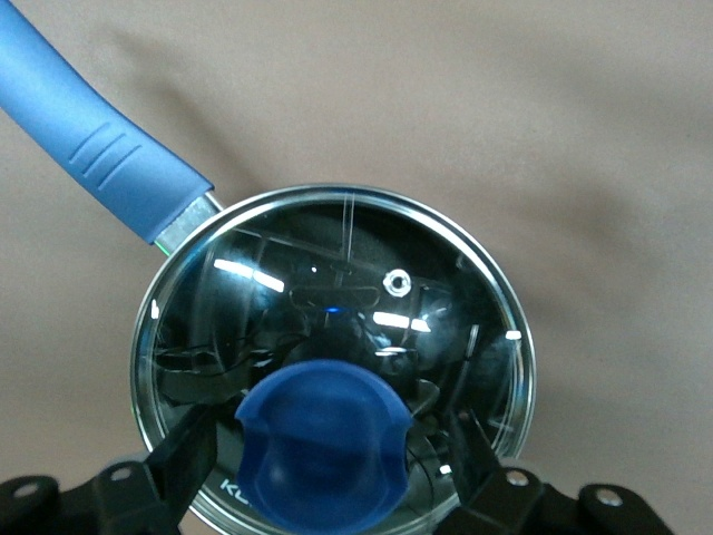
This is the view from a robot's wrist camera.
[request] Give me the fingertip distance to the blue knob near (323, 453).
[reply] 30 millimetres
